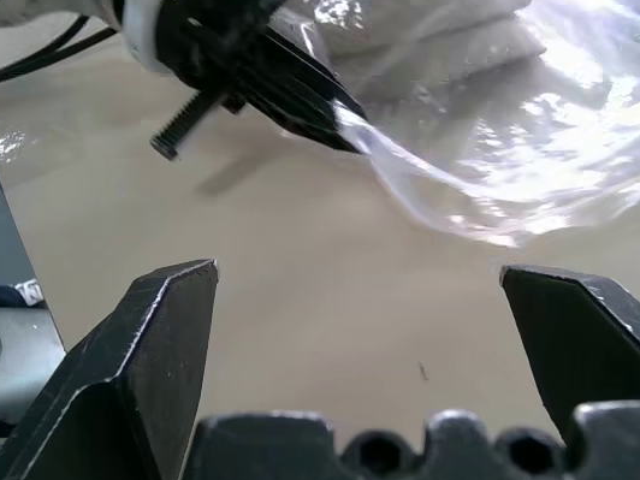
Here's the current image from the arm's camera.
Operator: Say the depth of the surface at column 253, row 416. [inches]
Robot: Approx. 2.1 inches.
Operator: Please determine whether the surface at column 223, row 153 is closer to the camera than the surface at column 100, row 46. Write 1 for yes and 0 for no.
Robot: 1
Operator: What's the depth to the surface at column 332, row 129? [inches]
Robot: Approx. 8.2 inches.
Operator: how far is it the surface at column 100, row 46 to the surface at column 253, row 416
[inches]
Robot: Approx. 12.4 inches.
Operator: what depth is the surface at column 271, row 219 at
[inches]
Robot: Approx. 8.8 inches.
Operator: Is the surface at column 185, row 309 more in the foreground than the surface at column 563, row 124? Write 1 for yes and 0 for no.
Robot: 1
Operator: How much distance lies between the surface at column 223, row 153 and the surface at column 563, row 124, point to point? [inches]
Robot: Approx. 7.0 inches.
